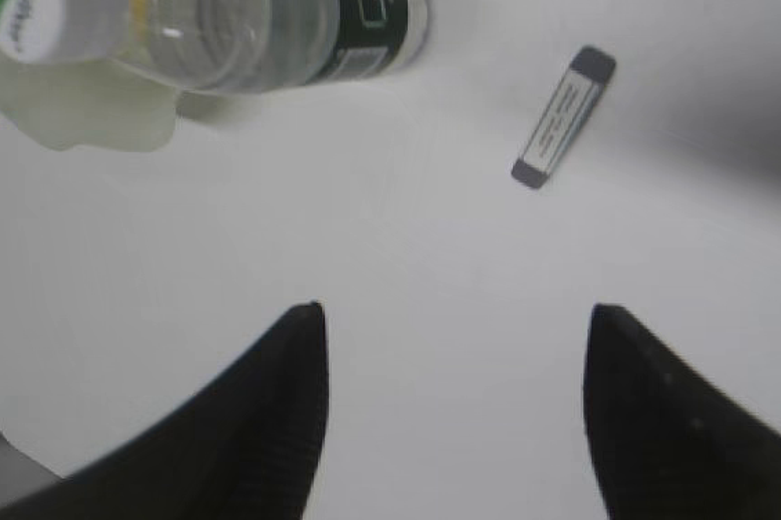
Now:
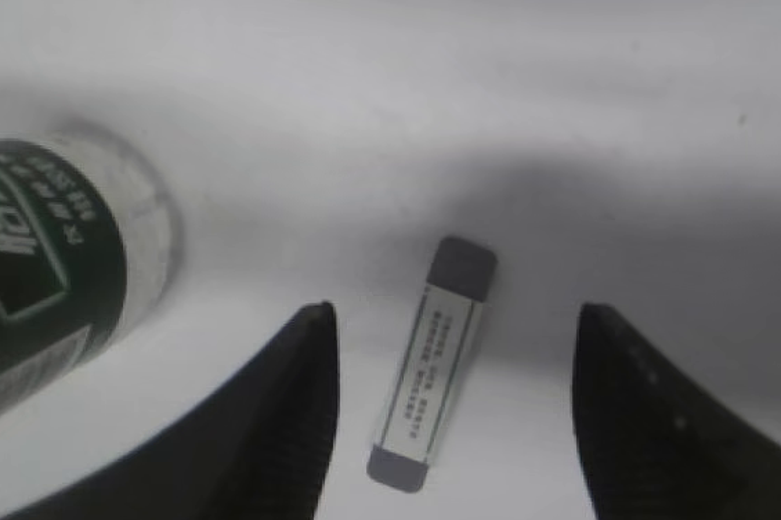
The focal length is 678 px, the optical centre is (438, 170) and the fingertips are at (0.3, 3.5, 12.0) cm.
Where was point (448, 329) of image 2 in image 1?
[574, 97]
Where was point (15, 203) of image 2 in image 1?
out of view
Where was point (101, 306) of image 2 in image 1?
[394, 40]
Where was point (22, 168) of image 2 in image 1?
out of view
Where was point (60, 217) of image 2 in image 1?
out of view
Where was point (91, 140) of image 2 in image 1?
out of view
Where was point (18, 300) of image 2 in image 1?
[369, 16]
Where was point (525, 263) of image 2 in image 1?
[631, 70]
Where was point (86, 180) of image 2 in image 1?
out of view
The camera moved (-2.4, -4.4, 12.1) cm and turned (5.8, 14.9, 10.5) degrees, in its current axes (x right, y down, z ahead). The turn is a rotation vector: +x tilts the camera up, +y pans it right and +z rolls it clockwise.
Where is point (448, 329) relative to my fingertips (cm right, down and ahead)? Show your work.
In image 1: (574, 97)
Lens distortion: small
Without the rotation = (574, 97) rotated by (-5.8, -14.9, -10.5) degrees = (387, 160)
Parallax in y = 160 - 329 = -169 px
Pixels from centre = 160 - 170 = -10 px
Depth = (focal length * move down - pixels from centre * move ahead) / parallax = (678 * (-4.4) - (-10) * 12.1) / (-169) = (-2983.2 - (-121)) / (-169) = -2862.2 / (-169) = 16.9 cm
Right of the camera = (x - centre x) * depth / focal length = (448 - 438) * 16.9 / 678 = 0.2 cm
Down from the camera = (y - centre y) * depth / focal length = (329 - 170) * 16.9 / 678 = 4.0 cm
Offset = (right, down, depth) - fingertips = (0.2, 4.0, 16.9) - (0.3, 3.5, 12.0) = (-0.1, 0.5, 4.9) cm
Between the fingers? no
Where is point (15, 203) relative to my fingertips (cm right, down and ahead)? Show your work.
In image 1: out of view, so can't triangulate
Estimated depth: about 12.7 cm
Right of the camera = (x - centre x) * depth / focal length = (15 - 438) * 12.7 / 678 = -7.9 cm
Down from the camera = (y - centre y) * depth / focal length = (203 - 170) * 12.7 / 678 = 0.6 cm
Offset = (right, down, depth) - fingertips = (-7.9, 0.6, 12.7) - (0.3, 3.5, 12.0) = (-8.2, -2.9, 0.7) cm
Between the fingers? no
